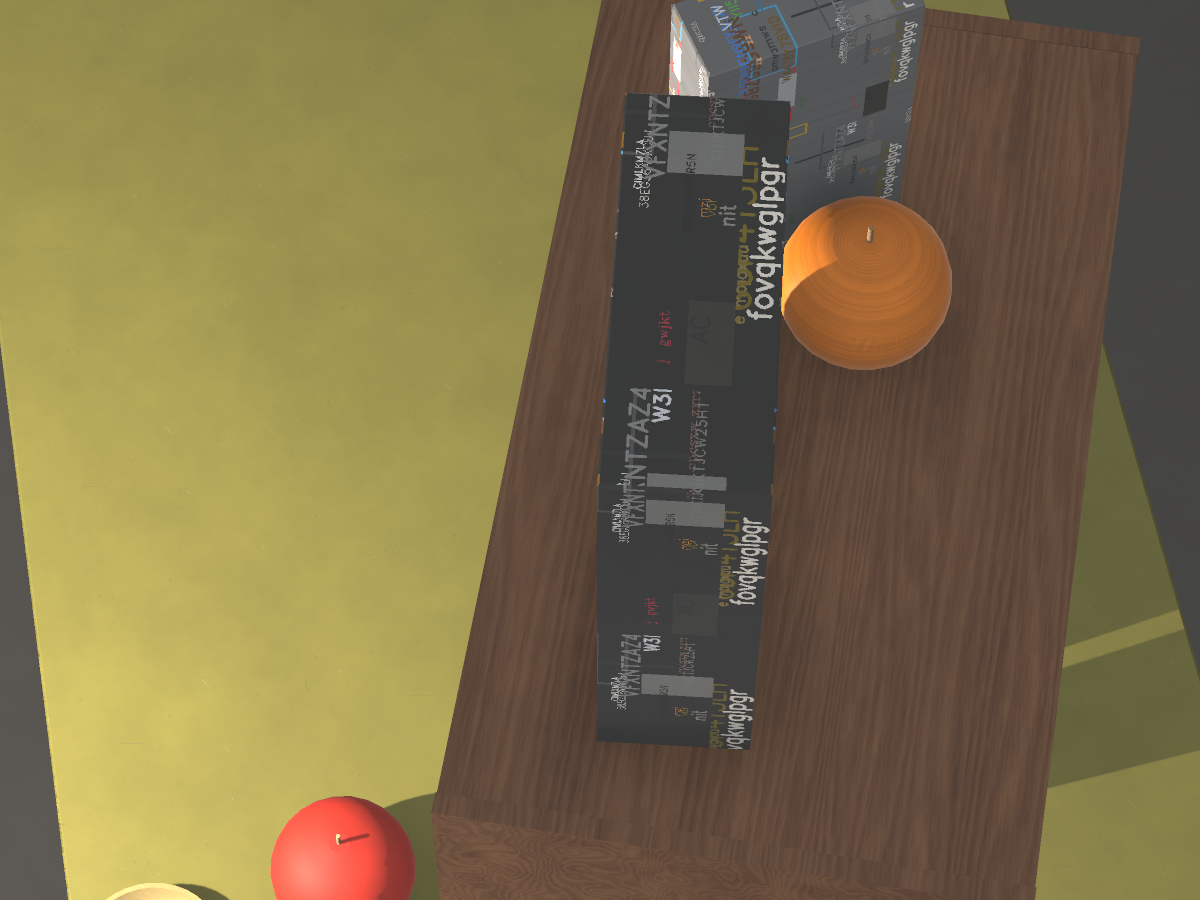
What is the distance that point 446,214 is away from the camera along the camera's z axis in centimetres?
240.6

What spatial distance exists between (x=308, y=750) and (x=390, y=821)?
0.360ft

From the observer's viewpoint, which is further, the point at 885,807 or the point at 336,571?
the point at 336,571

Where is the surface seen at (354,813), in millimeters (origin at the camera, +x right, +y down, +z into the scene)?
(-141, 208, 2126)

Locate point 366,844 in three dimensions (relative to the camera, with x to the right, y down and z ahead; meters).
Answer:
(-0.133, 0.225, 2.115)

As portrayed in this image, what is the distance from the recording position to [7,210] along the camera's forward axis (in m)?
2.41

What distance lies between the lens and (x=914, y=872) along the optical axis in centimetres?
149.0

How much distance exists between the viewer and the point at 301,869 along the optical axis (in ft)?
6.93

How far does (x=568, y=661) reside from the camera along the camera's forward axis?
1535 mm

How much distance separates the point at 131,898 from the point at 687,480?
3.050 feet

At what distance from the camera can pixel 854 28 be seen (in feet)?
4.86

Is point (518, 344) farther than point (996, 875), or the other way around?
point (518, 344)

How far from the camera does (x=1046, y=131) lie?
1.66 m

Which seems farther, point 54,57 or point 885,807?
point 54,57

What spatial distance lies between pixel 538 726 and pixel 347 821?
2.035 ft

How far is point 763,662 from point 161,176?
0.99m

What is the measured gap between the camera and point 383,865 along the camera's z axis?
211.5 cm
